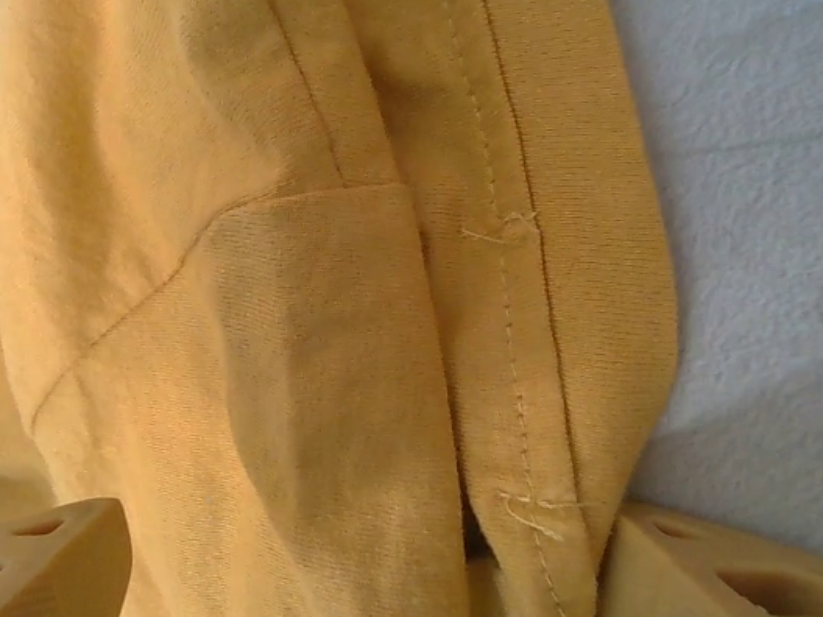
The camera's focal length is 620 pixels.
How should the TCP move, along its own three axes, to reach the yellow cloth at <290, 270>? left: 0.3 inches; up: 1.6 inches; forward: 0.2 inches
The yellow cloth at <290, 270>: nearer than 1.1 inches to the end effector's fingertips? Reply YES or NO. NO
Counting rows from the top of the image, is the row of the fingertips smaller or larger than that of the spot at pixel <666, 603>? smaller
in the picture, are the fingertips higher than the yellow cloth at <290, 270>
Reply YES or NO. NO
